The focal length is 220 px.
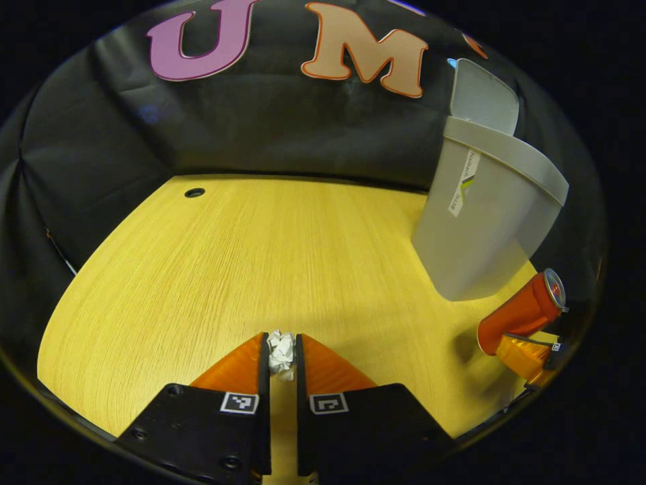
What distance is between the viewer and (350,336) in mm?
225

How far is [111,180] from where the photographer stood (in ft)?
1.033

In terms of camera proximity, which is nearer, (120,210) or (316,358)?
(316,358)

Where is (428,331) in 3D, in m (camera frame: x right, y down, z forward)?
(0.148, 0.131, 0.241)

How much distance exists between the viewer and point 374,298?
27.4cm

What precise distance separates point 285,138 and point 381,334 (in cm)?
46.2

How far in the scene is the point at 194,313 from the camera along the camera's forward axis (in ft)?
0.678

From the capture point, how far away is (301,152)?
0.465 meters

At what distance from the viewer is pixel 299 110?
0.382 meters

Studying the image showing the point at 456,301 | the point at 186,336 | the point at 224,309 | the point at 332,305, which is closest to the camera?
the point at 186,336

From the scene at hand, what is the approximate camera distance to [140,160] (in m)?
0.361

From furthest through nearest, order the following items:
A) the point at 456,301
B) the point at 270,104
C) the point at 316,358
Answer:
the point at 270,104, the point at 456,301, the point at 316,358

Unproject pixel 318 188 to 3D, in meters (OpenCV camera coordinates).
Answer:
(-0.008, -0.149, 0.510)

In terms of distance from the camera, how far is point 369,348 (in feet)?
0.704

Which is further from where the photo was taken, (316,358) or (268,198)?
(268,198)

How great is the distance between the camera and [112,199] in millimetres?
340

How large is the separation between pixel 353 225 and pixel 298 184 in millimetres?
204

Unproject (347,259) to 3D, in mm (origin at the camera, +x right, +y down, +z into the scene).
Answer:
(38, 29, 326)

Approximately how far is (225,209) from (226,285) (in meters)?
0.203

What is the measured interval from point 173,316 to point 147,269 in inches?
4.22

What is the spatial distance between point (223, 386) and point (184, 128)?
1.738 feet

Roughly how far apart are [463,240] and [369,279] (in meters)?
0.151

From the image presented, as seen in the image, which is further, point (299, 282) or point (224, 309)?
point (299, 282)
